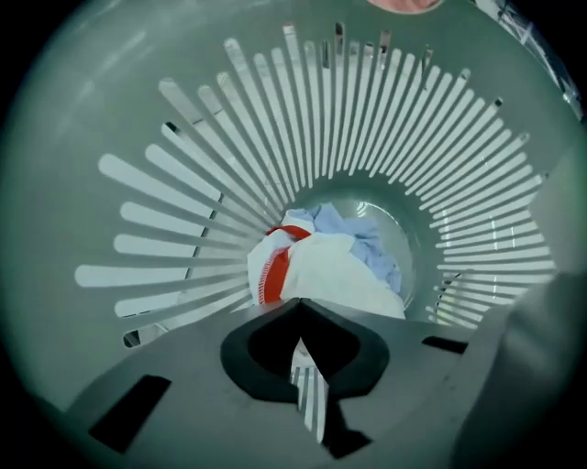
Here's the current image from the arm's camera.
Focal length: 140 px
Judging by eye, the spot at (339, 323) is sixty-six millimetres from the camera.
The distance between the camera and the spot at (243, 324) comes out to sixty-five millimetres.
From the lens, the spot at (394, 326) is about fifty-six millimetres away.
Seen from the camera, the spot at (244, 319) lies at a depth of seventy-one millimetres.
